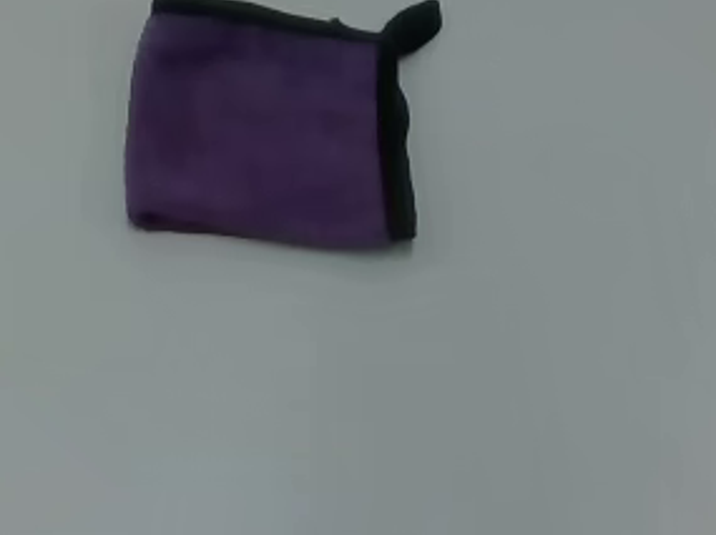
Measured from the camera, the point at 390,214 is 23.2 inches away.
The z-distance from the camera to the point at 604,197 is 24.5 inches.
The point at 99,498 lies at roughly 20.4 inches from the camera.
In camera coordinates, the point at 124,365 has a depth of 21.6 inches.
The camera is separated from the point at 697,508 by 21.4 inches.
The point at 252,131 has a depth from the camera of 23.8 inches.
